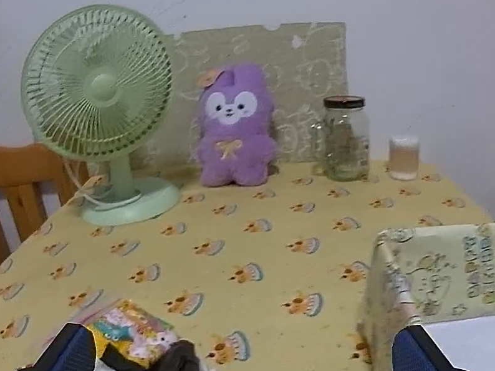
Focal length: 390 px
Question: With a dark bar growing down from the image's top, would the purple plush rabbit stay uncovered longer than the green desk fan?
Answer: yes

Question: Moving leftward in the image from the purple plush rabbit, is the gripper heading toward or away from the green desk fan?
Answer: toward

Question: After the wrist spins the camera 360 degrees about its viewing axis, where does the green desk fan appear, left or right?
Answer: left

